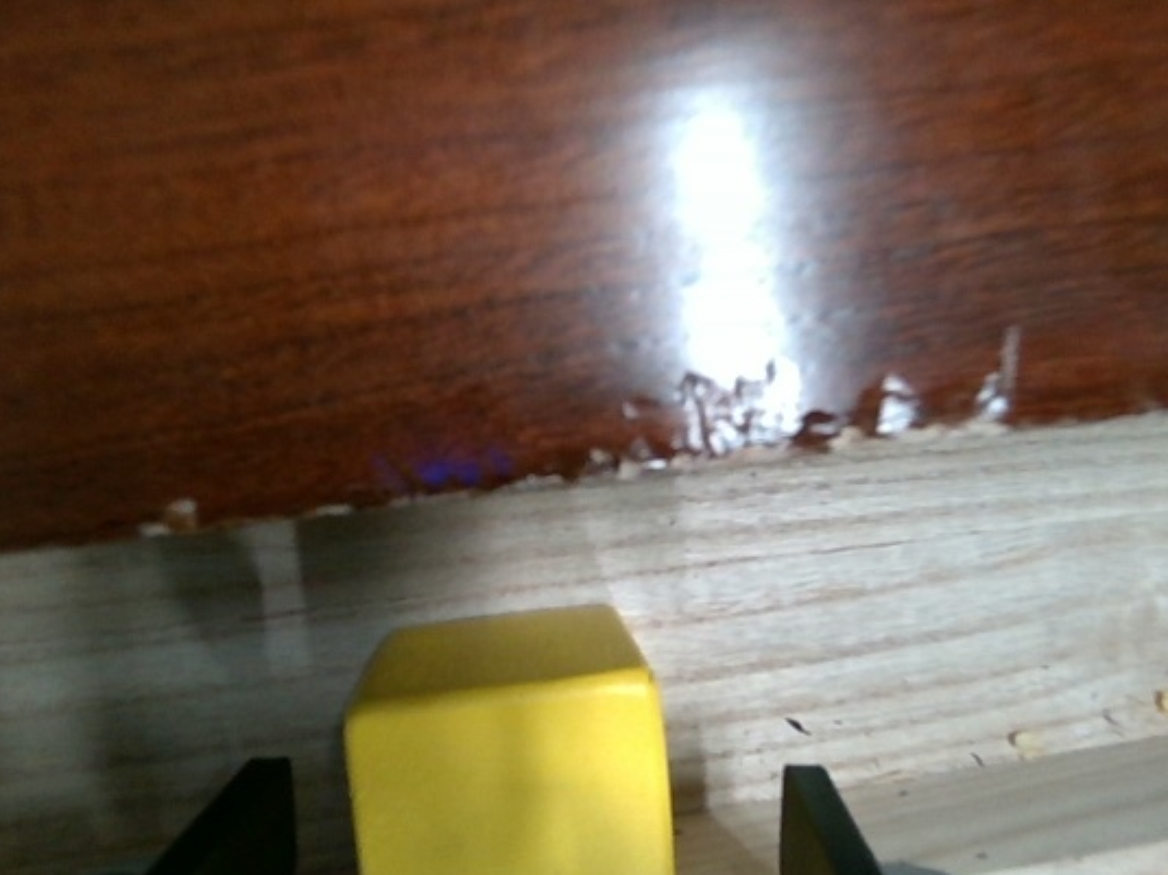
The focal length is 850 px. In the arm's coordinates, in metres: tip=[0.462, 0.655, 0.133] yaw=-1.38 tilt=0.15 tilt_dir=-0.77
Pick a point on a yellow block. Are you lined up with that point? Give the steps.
Yellow block: at (505, 753)
Going straight down, the gripper lands at: (546, 786)
Gap right in the image: about -0.008 m
Gap up in the image: about 0.018 m
Image right, in the arm's axes = (cos(yaw), sin(yaw)) = (cos(-1.38), sin(-1.38)) = (0.190, -0.982)
Image up, in the arm's axes = (-sin(yaw), cos(yaw)) = (0.982, 0.190)
Move = gap right * image right + gap up * image up = -0.008 * (0.190, -0.982) + 0.018 * (0.982, 0.190) = (0.016, 0.011) m
New position = tip + move = (0.462, 0.655) + (0.016, 0.011) = (0.478, 0.666) m
Distance to move = sqrt(0.016^2 + 0.011^2) = 0.019 m
Lined up (within 0.02 m)? 0.019 < 0.02, so yes
